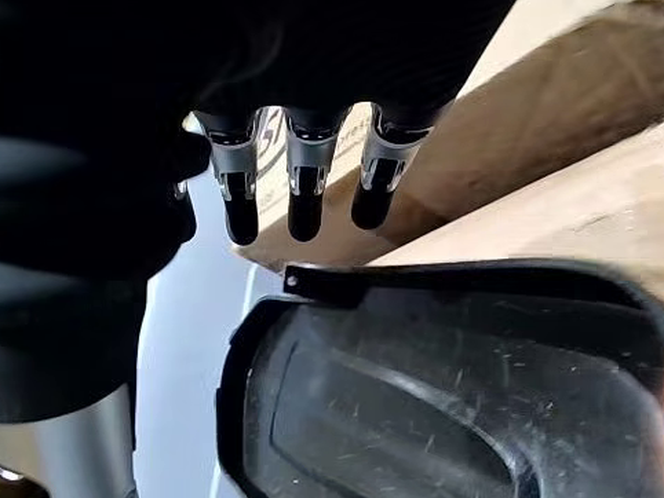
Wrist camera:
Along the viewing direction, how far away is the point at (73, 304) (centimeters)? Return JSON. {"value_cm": 5.6}
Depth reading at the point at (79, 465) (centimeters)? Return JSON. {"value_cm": 6.9}
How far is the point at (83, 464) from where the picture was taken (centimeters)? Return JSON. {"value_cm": 6.9}
